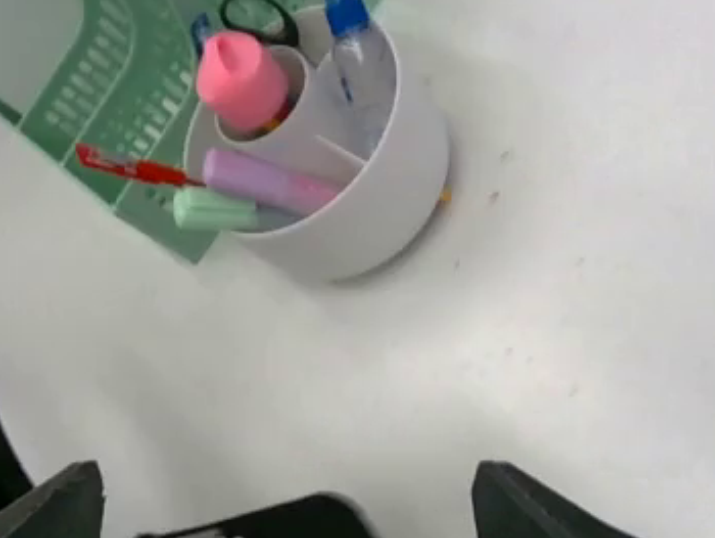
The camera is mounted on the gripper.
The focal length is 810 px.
(1) If I'm looking through this camera, how far away is point (636, 33)?
(A) 157 centimetres
(B) 279 centimetres
(C) 49 centimetres
(D) 88 centimetres
Solution: C
(2) Checking: how far is point (654, 457) from my camera right now?
(A) 40 centimetres
(B) 67 centimetres
Solution: A
(3) What depth would a depth sensor at the camera report for point (495, 174)?
(A) 10 centimetres
(B) 50 centimetres
(C) 18 centimetres
(D) 30 centimetres
Solution: B
(4) Quick one: point (419, 412) nearer the lens than point (146, 97)?
(A) Yes
(B) No
Solution: A
(5) need distance point (654, 457) to point (450, 62)
(A) 14 centimetres
(B) 29 centimetres
Solution: B
